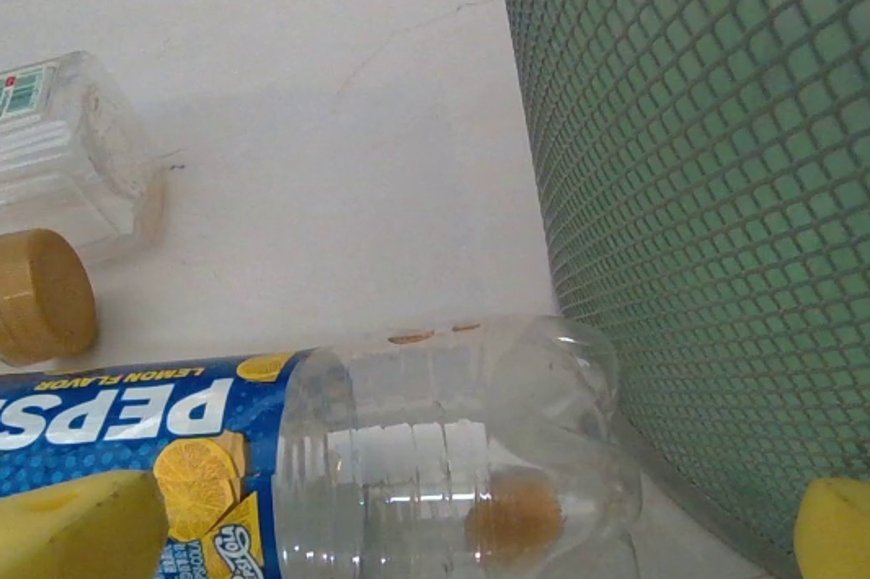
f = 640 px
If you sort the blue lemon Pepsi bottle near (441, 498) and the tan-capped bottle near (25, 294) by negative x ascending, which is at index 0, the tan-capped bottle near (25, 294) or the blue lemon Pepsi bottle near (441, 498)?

the blue lemon Pepsi bottle

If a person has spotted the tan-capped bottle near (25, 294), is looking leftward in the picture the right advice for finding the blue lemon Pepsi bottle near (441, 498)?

no

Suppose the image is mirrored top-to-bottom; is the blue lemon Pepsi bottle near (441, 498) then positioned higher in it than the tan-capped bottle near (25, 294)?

yes

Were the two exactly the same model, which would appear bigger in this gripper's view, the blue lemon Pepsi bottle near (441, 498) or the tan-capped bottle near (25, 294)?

the blue lemon Pepsi bottle

